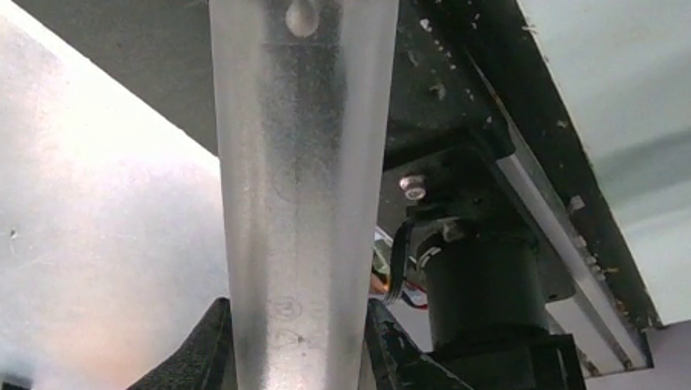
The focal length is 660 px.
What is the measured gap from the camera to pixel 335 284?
107 millimetres

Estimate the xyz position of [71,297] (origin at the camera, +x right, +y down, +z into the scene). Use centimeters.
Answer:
(-18.7, 7.0, 43.6)

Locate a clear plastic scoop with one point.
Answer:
(304, 166)

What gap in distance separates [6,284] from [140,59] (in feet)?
0.791

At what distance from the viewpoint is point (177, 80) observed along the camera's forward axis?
269 millimetres

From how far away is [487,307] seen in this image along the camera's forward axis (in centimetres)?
33.9

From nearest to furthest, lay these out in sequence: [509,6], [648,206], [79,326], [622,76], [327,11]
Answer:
1. [327,11]
2. [509,6]
3. [622,76]
4. [648,206]
5. [79,326]

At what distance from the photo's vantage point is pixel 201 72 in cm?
26.6

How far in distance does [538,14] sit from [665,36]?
0.055 m

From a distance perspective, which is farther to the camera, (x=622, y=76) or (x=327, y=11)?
(x=622, y=76)

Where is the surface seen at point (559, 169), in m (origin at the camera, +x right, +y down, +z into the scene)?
(0.118, -0.014, 0.376)

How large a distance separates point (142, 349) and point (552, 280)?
318mm

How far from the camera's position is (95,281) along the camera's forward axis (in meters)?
0.420

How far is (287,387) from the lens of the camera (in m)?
0.121

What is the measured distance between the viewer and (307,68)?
3.39 inches

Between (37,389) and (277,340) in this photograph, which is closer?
(277,340)

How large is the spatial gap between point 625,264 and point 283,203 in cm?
41.0

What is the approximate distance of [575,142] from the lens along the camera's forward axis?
1.133ft
